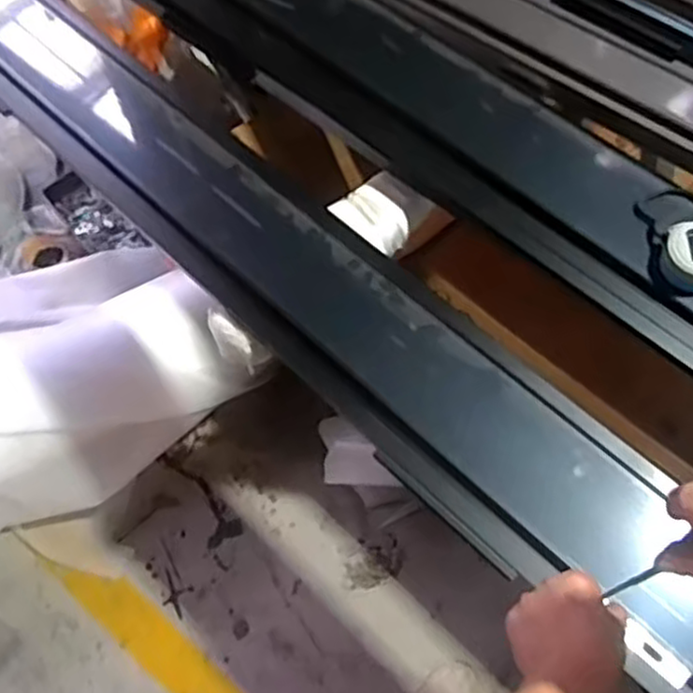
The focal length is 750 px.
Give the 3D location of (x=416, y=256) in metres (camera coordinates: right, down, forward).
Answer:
(0.152, -0.193, 1.622)

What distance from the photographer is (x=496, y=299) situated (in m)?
1.580

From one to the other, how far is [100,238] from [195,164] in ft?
3.706

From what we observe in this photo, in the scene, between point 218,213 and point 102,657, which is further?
point 102,657

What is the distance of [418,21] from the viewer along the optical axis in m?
0.972

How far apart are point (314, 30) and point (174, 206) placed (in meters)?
0.296

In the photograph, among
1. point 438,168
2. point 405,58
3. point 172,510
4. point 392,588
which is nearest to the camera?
point 438,168

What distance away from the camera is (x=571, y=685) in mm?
550

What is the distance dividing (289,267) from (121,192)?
0.243 meters

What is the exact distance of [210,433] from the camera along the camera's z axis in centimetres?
175.9

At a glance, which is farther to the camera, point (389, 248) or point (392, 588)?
point (392, 588)

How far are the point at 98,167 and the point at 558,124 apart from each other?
56.0cm

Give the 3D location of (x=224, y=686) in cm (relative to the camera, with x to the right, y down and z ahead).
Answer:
(-24.6, 69.1, 150.2)

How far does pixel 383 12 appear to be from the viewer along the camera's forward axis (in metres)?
0.982

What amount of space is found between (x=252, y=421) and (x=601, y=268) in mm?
1114

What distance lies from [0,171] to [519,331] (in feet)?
5.005

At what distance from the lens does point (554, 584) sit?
0.610 metres

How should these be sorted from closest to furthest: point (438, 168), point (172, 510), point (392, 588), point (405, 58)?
point (438, 168)
point (405, 58)
point (392, 588)
point (172, 510)

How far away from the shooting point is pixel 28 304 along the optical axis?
1941 mm

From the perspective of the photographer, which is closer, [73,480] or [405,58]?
[405,58]

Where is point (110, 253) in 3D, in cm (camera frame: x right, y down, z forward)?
(-60.8, -23.8, 197.4)

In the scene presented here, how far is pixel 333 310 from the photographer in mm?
834

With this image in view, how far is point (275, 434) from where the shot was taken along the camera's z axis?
5.635 ft
